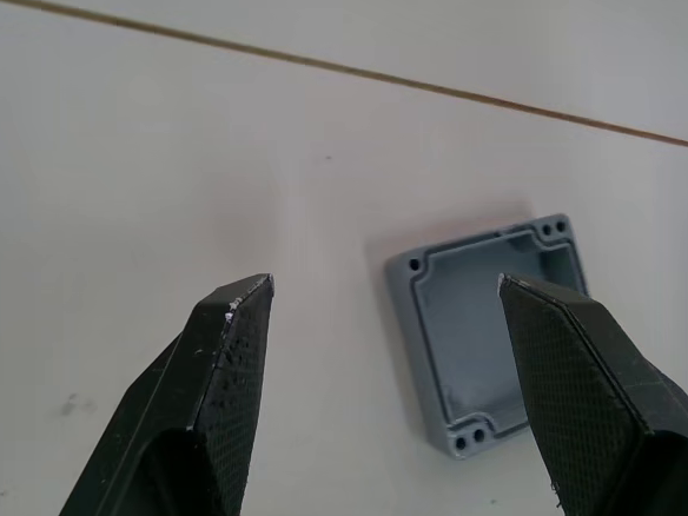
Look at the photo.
When you look at this picture and think about how far things are from the camera, which would you say is nearer, point column 256, row 323 or point column 501, row 428?
Options: point column 256, row 323 | point column 501, row 428
point column 256, row 323
For point column 411, row 101 and point column 198, row 361, whose distance to the camera is larger?
Options: point column 411, row 101 | point column 198, row 361
point column 411, row 101
Please tell me the depth of point column 357, row 271 as seen from the camera.
Options: 179 mm | 1248 mm | 342 mm | 653 mm
179 mm
Kindly provide the distance between point column 501, row 428 and point column 357, row 271.
Options: 82 mm | 128 mm | 53 mm | 34 mm
82 mm
